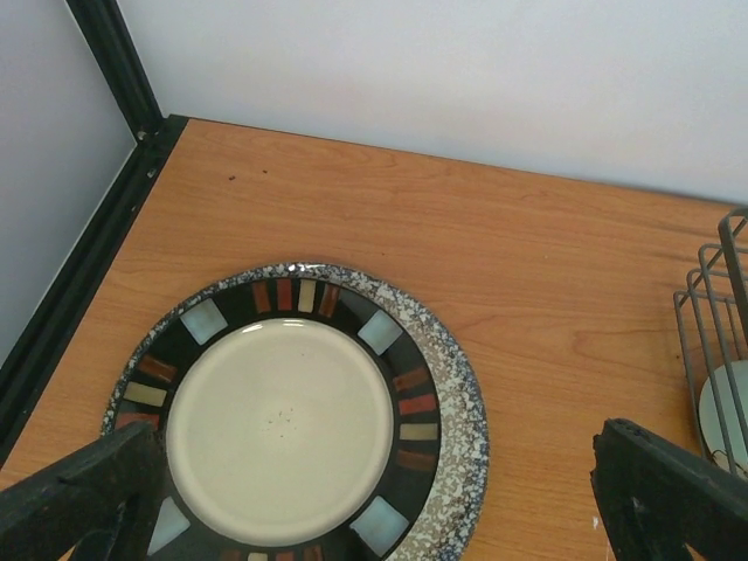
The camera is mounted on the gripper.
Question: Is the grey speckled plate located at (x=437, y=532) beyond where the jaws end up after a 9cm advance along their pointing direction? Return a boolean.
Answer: true

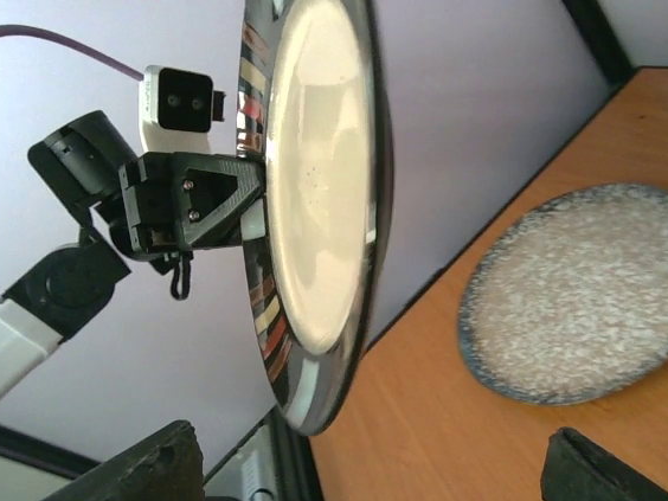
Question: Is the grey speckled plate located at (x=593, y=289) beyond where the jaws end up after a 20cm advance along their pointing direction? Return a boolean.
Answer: true

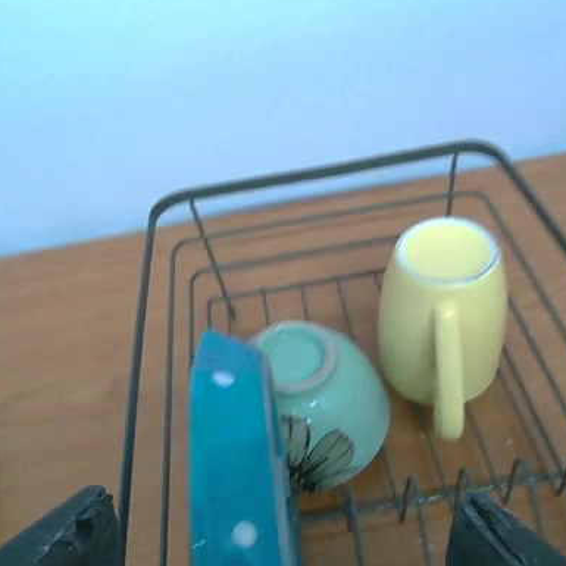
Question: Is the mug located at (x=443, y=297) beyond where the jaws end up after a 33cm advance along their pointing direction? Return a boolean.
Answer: false

